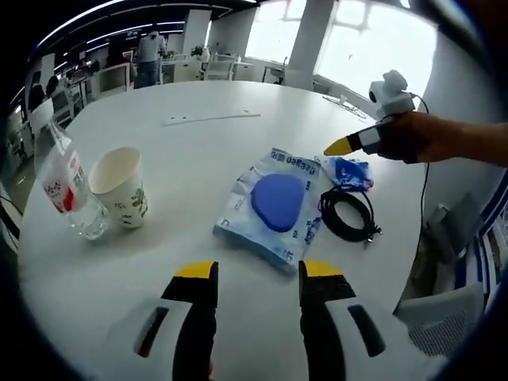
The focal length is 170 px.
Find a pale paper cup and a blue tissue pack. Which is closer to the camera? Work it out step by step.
Pale paper cup: at (115, 180), depth ≈ 14.4 cm
Blue tissue pack: at (278, 229), depth ≈ 19.9 cm
Depths: 14.4 < 19.9
Closer: pale paper cup
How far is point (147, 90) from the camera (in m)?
0.581
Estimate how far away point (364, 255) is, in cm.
20.2
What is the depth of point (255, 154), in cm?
32.2
